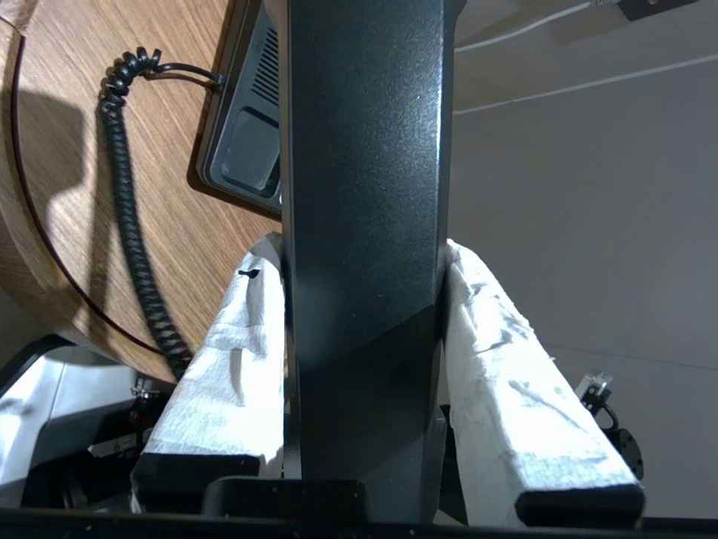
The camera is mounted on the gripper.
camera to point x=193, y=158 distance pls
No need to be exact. 37 cm.
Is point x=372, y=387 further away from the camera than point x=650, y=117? No.
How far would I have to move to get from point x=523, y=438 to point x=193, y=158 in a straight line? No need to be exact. 34 cm.
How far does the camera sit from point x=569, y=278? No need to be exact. 97 cm.
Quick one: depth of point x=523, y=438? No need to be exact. 8 cm.
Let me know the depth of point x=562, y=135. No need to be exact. 99 cm.
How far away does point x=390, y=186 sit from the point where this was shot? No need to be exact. 12 cm.
